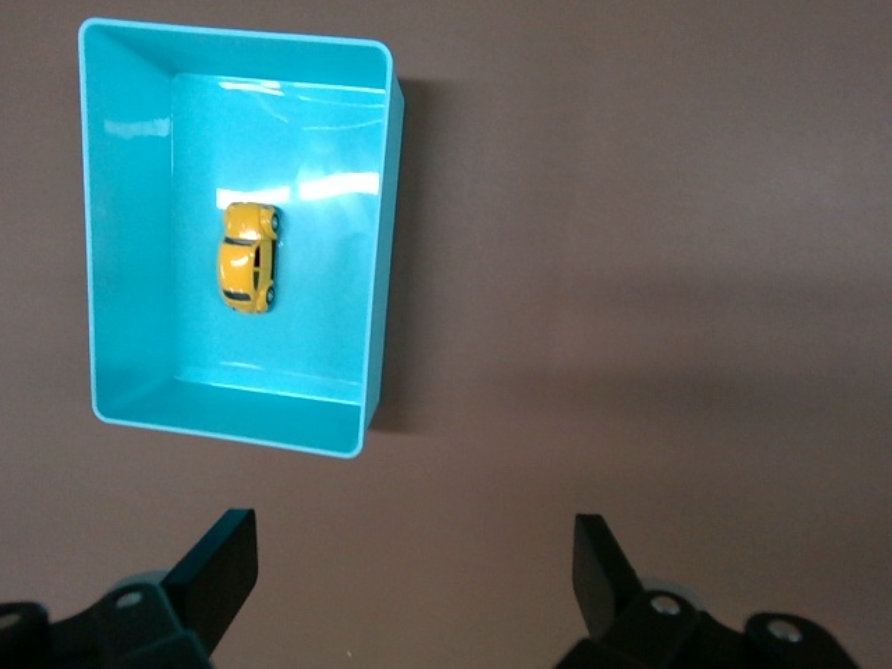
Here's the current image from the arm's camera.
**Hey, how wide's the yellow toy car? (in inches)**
1.9 inches

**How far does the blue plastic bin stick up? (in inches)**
3.6 inches

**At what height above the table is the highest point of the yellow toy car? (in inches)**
1.3 inches

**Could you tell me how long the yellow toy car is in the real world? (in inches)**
4.0 inches

